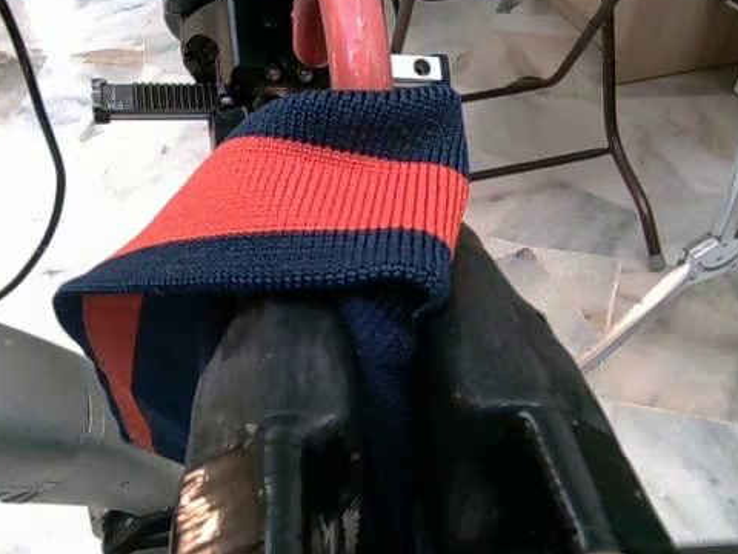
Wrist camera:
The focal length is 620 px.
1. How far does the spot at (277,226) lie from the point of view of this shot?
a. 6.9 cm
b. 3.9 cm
a
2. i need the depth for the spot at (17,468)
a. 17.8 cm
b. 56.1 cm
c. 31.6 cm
c
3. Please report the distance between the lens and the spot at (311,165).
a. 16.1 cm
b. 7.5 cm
b
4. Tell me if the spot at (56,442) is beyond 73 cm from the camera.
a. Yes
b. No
b
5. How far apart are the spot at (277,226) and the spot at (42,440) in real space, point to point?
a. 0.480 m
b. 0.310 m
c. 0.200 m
b
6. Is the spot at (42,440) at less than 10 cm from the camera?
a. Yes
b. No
b
